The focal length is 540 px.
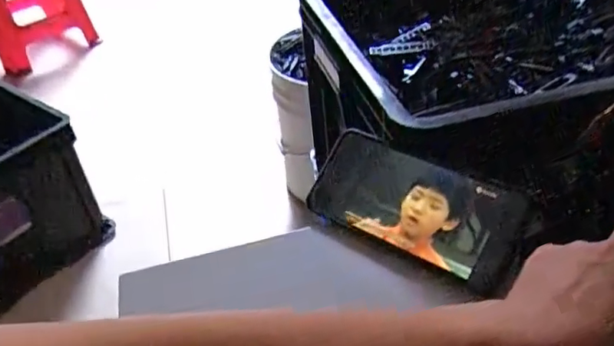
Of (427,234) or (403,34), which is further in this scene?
(403,34)

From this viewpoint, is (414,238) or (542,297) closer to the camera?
(542,297)

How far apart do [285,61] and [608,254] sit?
89.9cm

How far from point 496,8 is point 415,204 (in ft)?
1.130

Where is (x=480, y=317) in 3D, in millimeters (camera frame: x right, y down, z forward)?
(90, 75, 282)

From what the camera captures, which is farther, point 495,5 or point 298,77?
point 298,77

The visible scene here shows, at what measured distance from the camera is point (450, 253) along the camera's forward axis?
398 mm

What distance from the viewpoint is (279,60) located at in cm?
115.7

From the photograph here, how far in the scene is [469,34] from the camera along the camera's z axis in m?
0.626

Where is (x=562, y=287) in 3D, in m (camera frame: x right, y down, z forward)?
(0.143, 0.064, 0.304)

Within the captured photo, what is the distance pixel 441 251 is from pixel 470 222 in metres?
0.030

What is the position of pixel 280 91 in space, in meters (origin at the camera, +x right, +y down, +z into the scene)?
(-0.056, -0.174, 1.159)

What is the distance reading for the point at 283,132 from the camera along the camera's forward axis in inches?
48.60

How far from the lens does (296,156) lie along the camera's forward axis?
1263 mm

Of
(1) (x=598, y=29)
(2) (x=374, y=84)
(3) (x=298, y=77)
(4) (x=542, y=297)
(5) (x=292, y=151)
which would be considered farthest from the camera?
(5) (x=292, y=151)

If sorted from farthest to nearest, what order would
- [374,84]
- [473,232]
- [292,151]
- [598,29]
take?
[292,151] → [598,29] → [374,84] → [473,232]

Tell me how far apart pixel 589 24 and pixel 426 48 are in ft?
0.611

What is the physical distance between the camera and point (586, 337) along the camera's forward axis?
28.1 cm

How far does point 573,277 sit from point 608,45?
1.318ft

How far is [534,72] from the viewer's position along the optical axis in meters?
0.572

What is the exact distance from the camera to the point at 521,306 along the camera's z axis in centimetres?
29.5

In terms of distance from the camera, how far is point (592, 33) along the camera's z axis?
616mm

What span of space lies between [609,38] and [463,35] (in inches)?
6.25
